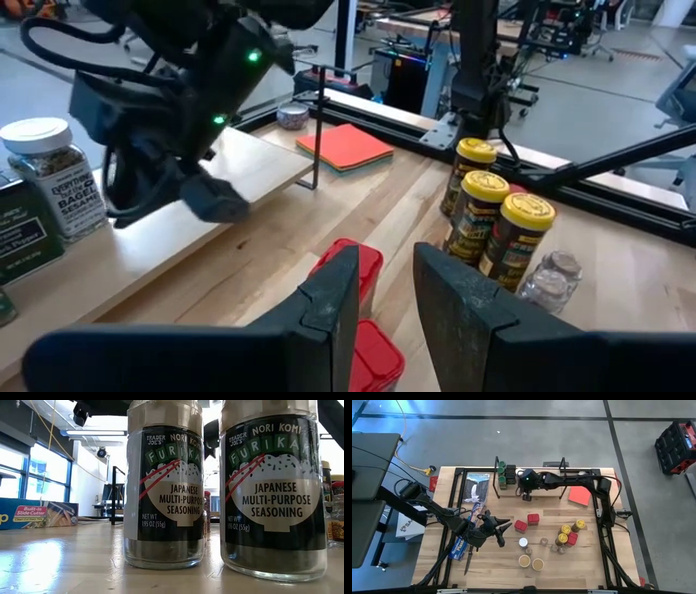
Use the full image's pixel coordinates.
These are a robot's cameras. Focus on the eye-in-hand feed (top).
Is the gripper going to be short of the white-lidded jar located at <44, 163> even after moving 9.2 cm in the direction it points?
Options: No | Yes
Yes
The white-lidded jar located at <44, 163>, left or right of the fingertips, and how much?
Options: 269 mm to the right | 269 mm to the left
269 mm to the left
